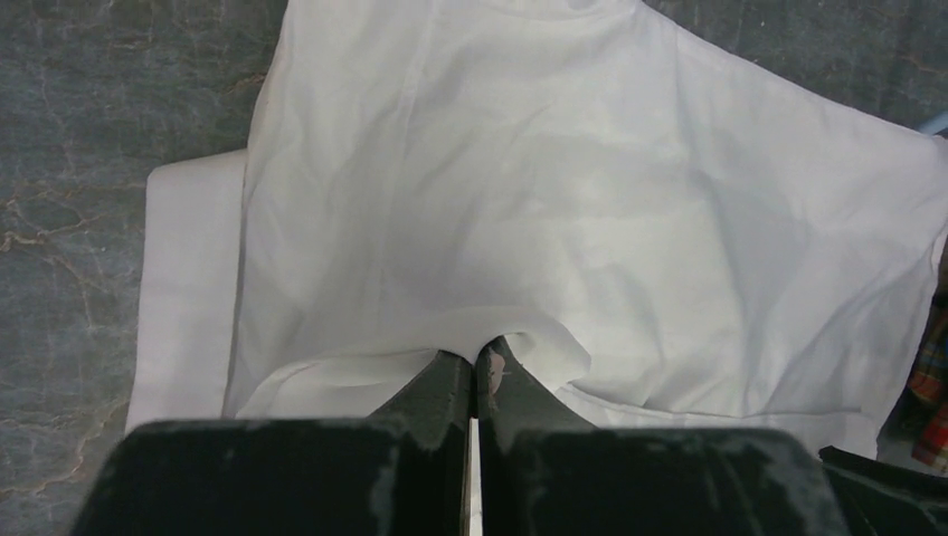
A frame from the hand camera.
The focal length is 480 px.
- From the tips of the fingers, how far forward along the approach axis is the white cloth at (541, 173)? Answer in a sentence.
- Projected onto the approach axis, the distance from the fingertips to the white cloth at (541, 173) comes to 16.8 centimetres.
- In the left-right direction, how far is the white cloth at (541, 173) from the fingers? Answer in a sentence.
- Laterally, the white cloth at (541, 173) lies away from the gripper tips by 4.2 centimetres to the right.
